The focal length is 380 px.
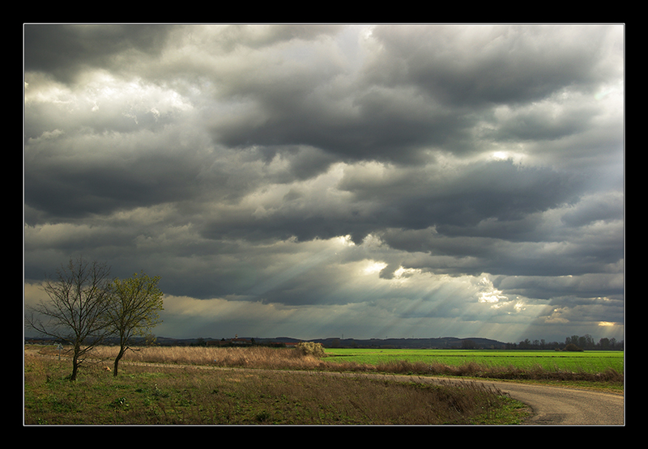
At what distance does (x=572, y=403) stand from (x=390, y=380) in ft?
50.9

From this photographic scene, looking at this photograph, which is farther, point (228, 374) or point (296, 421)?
point (228, 374)

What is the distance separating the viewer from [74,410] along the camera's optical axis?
19.6 meters

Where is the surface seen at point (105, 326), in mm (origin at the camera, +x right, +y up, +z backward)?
(-16331, -7635, -28406)

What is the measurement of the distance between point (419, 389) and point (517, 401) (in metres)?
7.51

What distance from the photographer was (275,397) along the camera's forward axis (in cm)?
2541

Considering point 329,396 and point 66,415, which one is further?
point 329,396

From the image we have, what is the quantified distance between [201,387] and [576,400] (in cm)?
2478

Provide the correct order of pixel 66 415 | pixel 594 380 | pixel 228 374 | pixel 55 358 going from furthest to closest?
pixel 55 358 > pixel 228 374 > pixel 594 380 > pixel 66 415

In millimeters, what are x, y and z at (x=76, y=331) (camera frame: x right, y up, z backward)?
(-17616, -7612, -27031)

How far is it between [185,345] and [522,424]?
66.9m

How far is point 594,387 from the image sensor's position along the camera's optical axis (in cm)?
2812

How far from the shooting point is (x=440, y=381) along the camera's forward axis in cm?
3181

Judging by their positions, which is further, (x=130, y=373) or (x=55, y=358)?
(x=55, y=358)

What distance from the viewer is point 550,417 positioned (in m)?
17.9

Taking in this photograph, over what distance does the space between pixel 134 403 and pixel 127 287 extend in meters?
12.9

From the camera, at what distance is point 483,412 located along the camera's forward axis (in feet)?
70.4

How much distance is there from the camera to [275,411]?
21.2 meters

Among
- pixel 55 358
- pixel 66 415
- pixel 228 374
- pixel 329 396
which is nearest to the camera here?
pixel 66 415

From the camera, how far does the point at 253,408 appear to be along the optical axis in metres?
22.0

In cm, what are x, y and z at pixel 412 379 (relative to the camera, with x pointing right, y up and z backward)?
(827, -1443, -3541)

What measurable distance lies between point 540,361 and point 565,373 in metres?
35.8
